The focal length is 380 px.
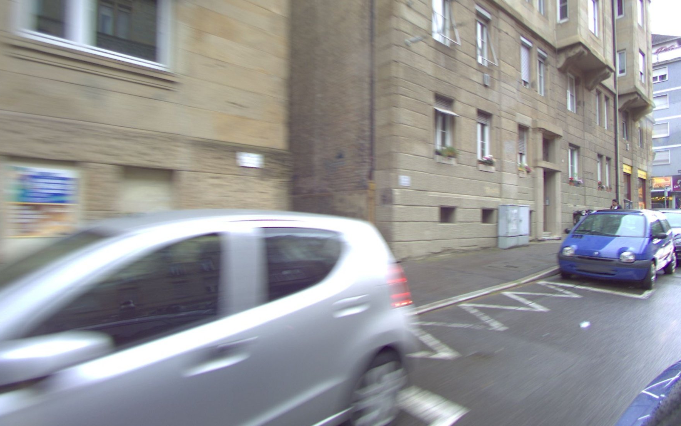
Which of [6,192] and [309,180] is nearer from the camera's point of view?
[6,192]

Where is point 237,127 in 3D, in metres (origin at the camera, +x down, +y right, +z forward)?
(-1.42, -1.77, 6.57)

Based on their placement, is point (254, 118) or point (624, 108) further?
point (624, 108)

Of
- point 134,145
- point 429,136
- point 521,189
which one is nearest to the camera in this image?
point 134,145

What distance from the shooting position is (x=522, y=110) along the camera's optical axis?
13481 mm

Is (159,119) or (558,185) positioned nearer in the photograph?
(159,119)

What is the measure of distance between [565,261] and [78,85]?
8953 millimetres

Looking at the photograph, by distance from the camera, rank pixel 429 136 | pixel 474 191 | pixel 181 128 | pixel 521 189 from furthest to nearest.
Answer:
pixel 521 189 → pixel 474 191 → pixel 429 136 → pixel 181 128

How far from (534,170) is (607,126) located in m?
9.40

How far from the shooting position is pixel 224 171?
6332 millimetres

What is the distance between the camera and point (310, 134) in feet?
38.6

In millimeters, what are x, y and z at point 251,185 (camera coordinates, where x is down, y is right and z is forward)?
(-468, -1535, 6653)

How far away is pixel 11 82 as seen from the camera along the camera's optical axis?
470cm

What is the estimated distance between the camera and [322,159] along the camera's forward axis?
37.0ft

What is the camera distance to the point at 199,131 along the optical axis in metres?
6.13

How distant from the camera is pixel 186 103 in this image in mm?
6019

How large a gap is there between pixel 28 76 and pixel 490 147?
11570 mm

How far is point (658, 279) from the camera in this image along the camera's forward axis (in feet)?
24.2

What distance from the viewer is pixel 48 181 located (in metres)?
4.95

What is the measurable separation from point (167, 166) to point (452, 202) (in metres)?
7.40

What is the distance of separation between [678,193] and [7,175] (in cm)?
4967

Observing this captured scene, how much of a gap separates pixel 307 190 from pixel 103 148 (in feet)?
23.0

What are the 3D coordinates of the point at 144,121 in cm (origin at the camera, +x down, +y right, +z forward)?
(-130, -288, 565)
